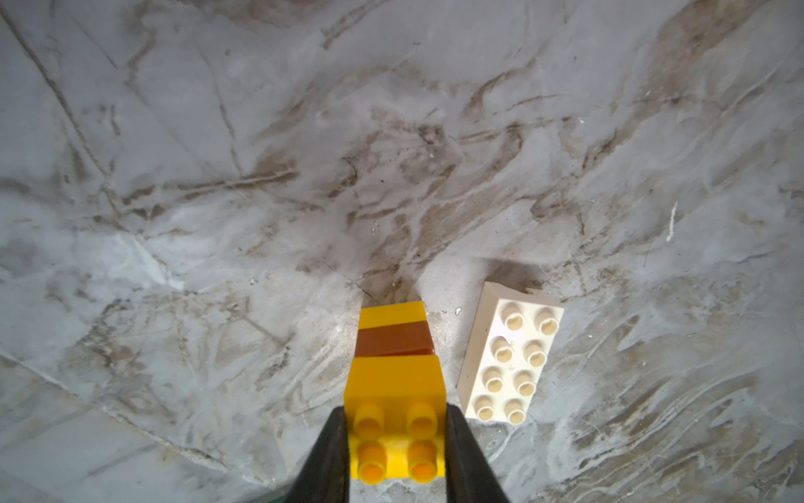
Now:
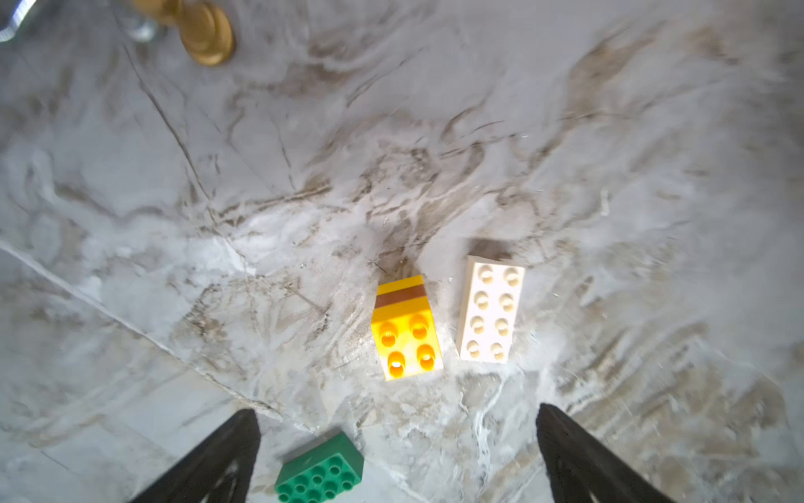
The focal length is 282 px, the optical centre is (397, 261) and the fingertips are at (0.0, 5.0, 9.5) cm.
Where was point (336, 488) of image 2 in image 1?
out of view
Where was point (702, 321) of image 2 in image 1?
[755, 374]
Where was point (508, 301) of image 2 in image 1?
[536, 350]
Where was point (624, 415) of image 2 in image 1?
[644, 471]
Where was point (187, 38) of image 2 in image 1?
out of view
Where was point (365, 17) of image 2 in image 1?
out of view
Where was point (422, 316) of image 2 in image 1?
[427, 401]
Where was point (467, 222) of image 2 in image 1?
[489, 237]
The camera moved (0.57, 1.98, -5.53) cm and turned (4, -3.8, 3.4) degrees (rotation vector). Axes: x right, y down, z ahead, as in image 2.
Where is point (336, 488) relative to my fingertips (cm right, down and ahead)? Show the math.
Same point in image 1: out of view, so can't triangulate
Estimated depth ≈ 21.8 cm
Right of the camera ≈ -4.7 cm
Down from the camera ≈ 16.4 cm
Offset = (right, down, depth) - fingertips = (-4.7, 16.4, 21.8) - (0.0, 5.0, 9.5) = (-4.7, 11.4, 12.3) cm
Between the fingers? no
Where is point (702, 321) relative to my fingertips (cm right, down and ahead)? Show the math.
Same point in image 1: (755, 374)
Lens distortion: small
With the camera's turn undone = (755, 374) rotated by (-4, 3.8, -3.4) degrees = (829, 385)
Shift in x = 829 - 702 = 127 px
Pixels from centre = 829 - 397 = 432 px
Depth = (focal length · move right - pixels from centre · move ahead) / shift = (282 · 0.57 - 432 · (-5.53)) / 127 = (160.74 - (-2388.96)) / 127 = 2549.7 / 127 = 20.1 cm
Right of the camera ≈ 21.8 cm
Down from the camera ≈ 3.9 cm
Offset = (right, down, depth) - fingertips = (21.8, 3.9, 20.1) - (0.0, 5.0, 9.5) = (21.8, -1.1, 10.6) cm
Between the fingers? no
